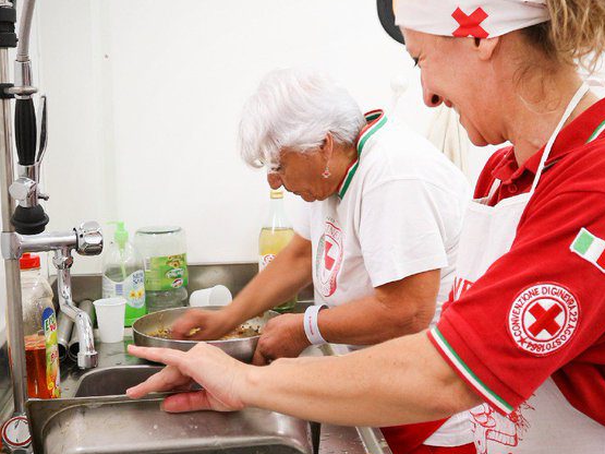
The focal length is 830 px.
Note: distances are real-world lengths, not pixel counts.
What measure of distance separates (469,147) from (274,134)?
4.45 ft

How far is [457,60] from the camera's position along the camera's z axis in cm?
119

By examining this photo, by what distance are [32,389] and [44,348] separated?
3.3 inches

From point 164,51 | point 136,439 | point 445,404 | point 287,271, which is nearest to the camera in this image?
point 445,404

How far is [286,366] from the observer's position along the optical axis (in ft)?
3.95

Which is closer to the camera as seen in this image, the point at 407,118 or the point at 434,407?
the point at 434,407

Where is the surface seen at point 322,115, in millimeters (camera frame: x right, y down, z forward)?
(44, -246, 1843)

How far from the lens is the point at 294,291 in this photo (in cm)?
232

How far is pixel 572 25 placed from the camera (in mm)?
1082

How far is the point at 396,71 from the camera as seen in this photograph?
3066 mm

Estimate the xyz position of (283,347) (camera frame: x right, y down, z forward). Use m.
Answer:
(-0.04, 0.27, 1.88)

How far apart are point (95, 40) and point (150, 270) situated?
0.83 metres

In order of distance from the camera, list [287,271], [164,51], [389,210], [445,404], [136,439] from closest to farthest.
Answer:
[445,404]
[136,439]
[389,210]
[287,271]
[164,51]

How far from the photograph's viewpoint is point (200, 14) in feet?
9.69

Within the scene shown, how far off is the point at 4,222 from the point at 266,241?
5.13 feet

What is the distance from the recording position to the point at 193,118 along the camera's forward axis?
2994mm

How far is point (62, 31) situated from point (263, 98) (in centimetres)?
127

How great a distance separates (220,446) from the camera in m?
1.34

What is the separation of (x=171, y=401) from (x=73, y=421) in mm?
154

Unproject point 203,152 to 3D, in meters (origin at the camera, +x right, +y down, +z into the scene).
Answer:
(-0.36, -0.27, 3.02)

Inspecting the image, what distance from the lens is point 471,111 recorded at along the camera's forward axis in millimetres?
1219

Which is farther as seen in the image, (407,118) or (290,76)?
(407,118)

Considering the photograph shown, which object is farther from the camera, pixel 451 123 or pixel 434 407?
pixel 451 123
